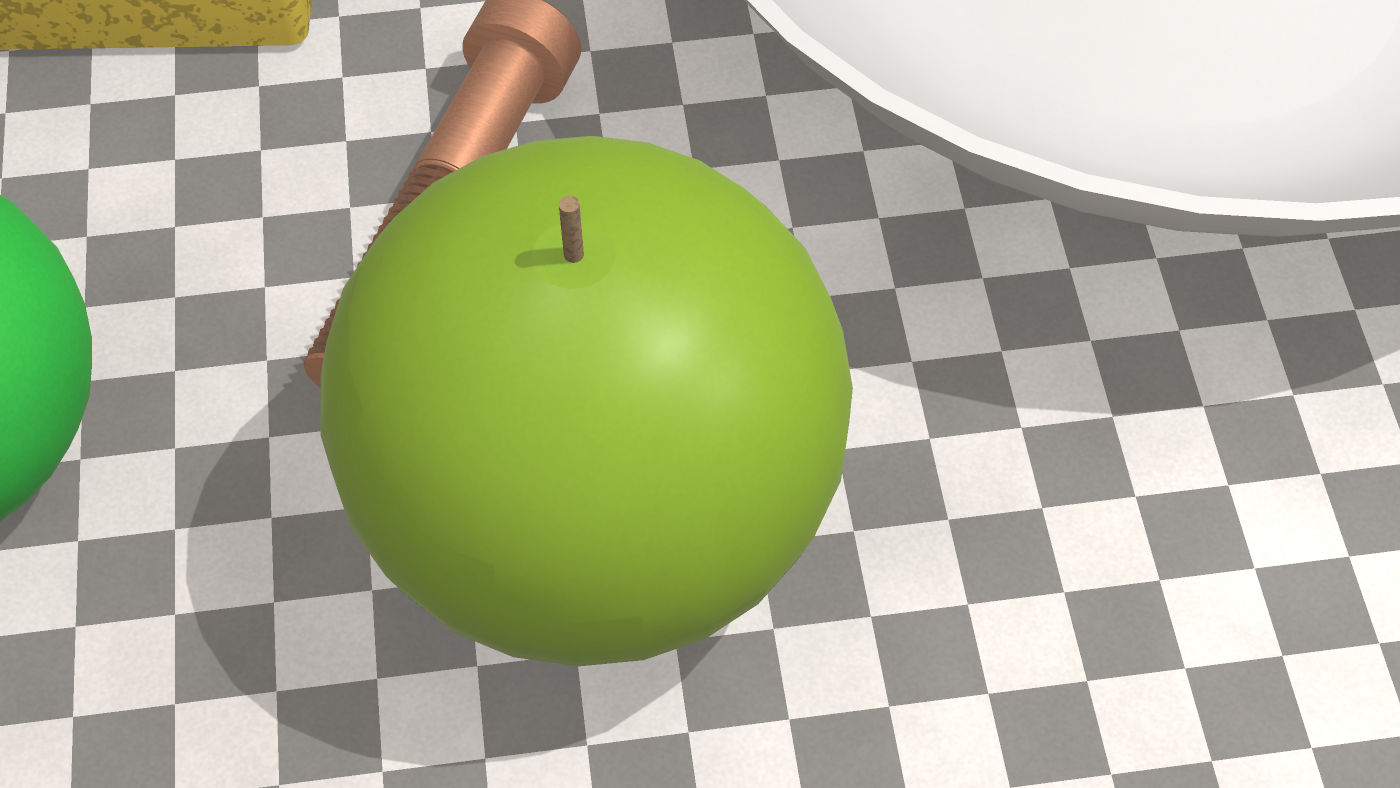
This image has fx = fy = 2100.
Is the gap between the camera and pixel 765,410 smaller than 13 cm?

No

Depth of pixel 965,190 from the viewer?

35.0 cm

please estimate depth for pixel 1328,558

31.2 cm

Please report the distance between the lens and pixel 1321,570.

31.1 cm

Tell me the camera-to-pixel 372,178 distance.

35.2 cm

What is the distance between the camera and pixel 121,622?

30.7 cm

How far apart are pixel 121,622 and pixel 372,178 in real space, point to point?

8.8 cm

